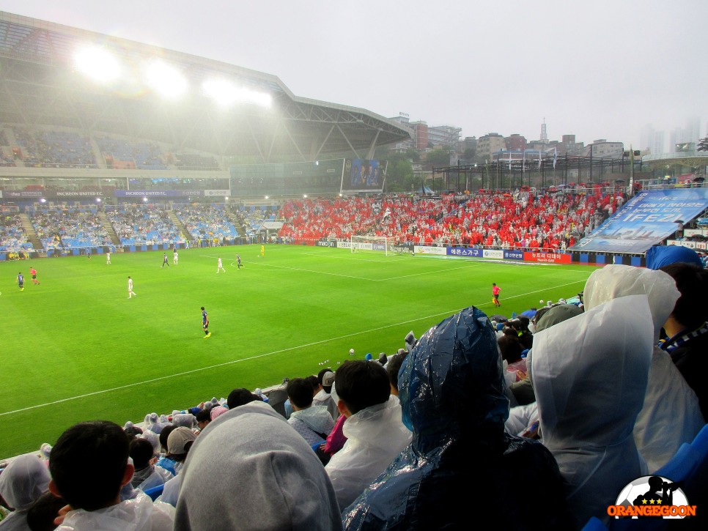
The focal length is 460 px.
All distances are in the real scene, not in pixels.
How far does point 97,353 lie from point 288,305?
8.24 metres

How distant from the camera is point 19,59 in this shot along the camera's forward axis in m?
44.7

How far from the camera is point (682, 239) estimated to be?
29344 millimetres

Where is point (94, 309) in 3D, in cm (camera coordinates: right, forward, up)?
(-1194, 2098, -203)

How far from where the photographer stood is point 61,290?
26.3 meters

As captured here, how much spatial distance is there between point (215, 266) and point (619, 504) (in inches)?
1453

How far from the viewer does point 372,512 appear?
1.59m

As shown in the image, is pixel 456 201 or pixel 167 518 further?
pixel 456 201

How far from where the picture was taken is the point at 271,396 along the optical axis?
8.94 metres

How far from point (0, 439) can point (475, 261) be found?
102 ft

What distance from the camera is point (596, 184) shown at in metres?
46.5

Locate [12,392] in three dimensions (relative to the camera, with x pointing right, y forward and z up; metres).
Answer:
(-8.85, 11.79, -3.28)

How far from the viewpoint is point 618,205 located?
38.6 metres

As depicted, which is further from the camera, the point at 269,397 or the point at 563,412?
the point at 269,397

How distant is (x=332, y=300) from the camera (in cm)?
2192

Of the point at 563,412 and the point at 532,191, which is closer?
the point at 563,412

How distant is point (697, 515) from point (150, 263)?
42.6 m

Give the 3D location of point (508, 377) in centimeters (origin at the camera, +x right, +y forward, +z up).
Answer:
(176, 521, -128)

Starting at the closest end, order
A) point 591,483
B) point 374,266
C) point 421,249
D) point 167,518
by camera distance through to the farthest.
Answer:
point 591,483
point 167,518
point 374,266
point 421,249

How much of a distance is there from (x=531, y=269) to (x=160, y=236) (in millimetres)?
46960

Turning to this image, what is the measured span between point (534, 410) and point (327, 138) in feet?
243

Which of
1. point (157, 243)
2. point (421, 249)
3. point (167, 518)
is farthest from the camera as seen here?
point (157, 243)

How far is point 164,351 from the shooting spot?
14852 millimetres
